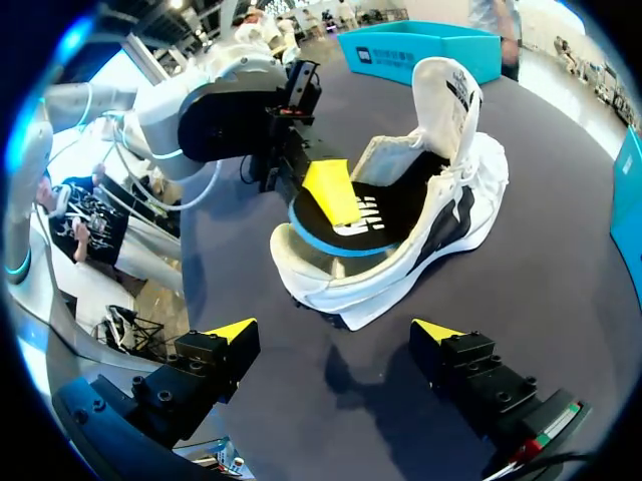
the point at [186, 315] depth value (centimeters):
134.9
depth to the point at [185, 208] (centimeters):
44.6
the point at [266, 402] z distance from camera (centimeters):
19.2
